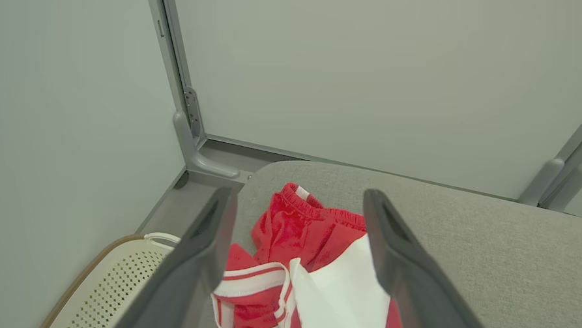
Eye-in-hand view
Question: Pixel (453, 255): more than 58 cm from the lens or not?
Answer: No.

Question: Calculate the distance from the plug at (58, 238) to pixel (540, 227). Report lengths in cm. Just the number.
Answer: Not found.

